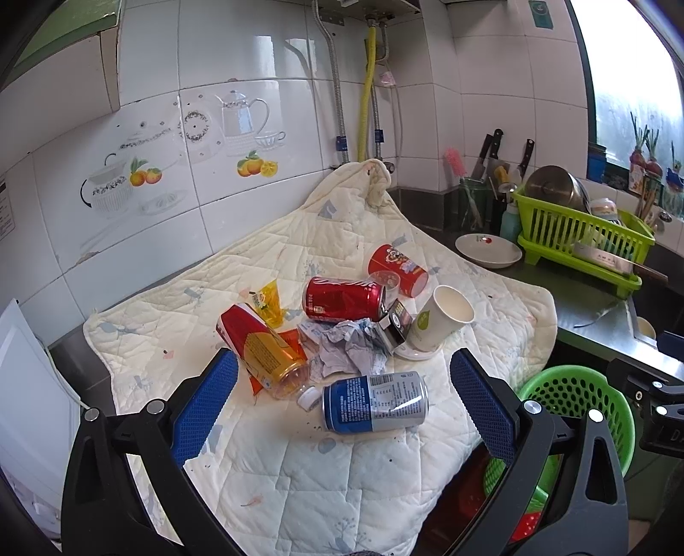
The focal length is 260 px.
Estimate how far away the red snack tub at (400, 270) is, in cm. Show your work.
True size ≈ 12.0 cm
Edges: (372, 255), (424, 286)
Apparent size = √((424 − 372)² + (286 − 255)²) = 61 px
Distance = focal length × true size ÷ apparent size = 260 × 12.0 ÷ 61 = 51.1 cm
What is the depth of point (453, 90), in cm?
67.8
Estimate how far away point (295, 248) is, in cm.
58.1
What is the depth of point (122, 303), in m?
0.36
